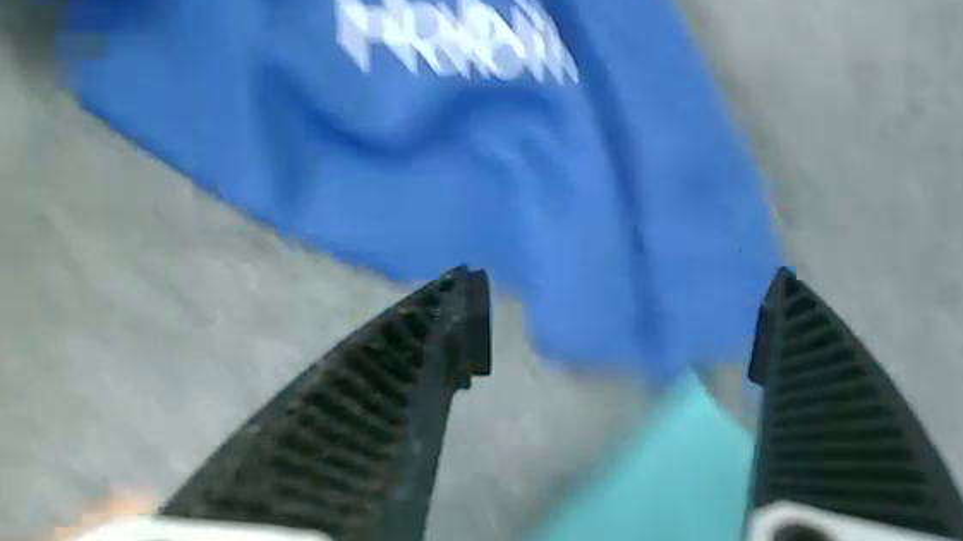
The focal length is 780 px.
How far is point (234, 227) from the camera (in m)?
0.254
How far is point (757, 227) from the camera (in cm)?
27.4
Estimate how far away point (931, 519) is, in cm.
8.0
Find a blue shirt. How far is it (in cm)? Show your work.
Location: (428, 78)
Endpoints: (74, 82), (711, 82)
Apparent span = 711 - 74 = 637 px
True span ~ 20.2 cm
Depth = focal length * true span / apparent span = 780 * 20.2 / 637 = 24.7 cm
